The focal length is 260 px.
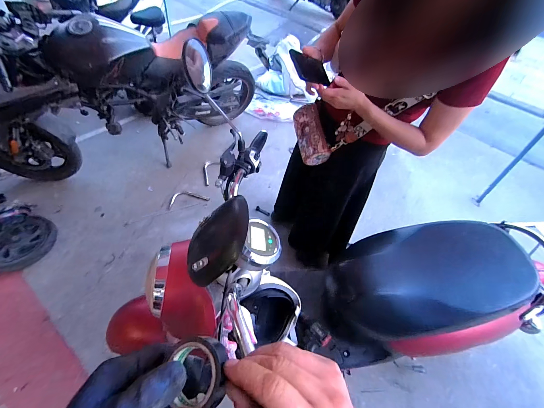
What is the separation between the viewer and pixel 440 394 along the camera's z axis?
111.5 cm

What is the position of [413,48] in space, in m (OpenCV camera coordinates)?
(0.314, -0.345, 0.570)

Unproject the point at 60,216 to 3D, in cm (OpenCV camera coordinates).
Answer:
(-124.5, 7.1, 151.8)

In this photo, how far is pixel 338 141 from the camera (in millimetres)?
828

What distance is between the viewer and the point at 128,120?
173.7 cm

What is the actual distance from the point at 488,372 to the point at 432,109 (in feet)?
4.136

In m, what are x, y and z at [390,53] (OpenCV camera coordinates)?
(0.281, -0.356, 0.610)

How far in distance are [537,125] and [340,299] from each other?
1.963 m

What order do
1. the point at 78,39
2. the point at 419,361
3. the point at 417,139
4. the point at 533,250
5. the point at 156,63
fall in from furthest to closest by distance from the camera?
the point at 156,63 → the point at 419,361 → the point at 78,39 → the point at 533,250 → the point at 417,139

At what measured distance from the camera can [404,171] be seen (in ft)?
5.941

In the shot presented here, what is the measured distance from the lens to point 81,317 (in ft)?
4.104

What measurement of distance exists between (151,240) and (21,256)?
2.060ft

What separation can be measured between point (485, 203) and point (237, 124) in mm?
1833

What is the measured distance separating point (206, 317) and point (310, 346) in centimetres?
57.8

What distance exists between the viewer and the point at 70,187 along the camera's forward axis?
1.656 metres

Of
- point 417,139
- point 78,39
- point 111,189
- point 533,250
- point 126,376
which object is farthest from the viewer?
point 111,189

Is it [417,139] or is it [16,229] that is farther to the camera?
[16,229]

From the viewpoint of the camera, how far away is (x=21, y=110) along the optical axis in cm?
106.5

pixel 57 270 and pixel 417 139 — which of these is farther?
pixel 57 270

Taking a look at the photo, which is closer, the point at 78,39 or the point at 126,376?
the point at 126,376

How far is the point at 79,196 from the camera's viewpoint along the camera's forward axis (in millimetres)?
1641

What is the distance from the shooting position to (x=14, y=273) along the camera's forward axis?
4.279ft

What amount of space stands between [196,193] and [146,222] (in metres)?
0.391
